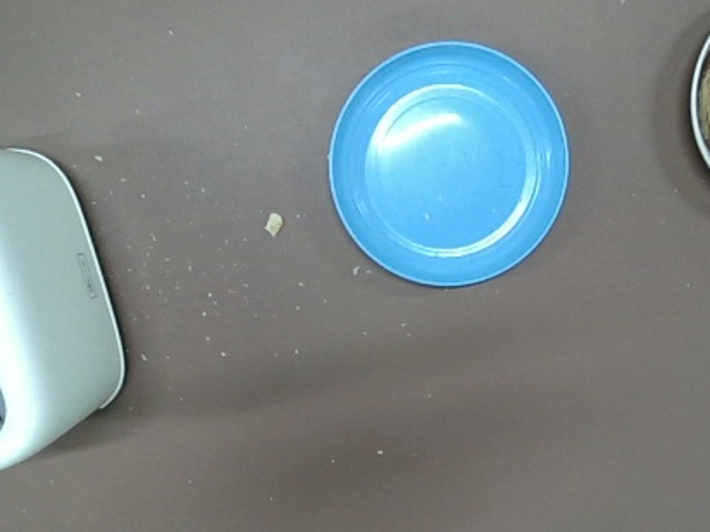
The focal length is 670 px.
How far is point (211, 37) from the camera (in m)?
0.553
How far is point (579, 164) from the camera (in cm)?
57.7
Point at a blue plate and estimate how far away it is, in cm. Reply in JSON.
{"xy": [448, 160], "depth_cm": 56.4}
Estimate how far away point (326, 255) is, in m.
0.582
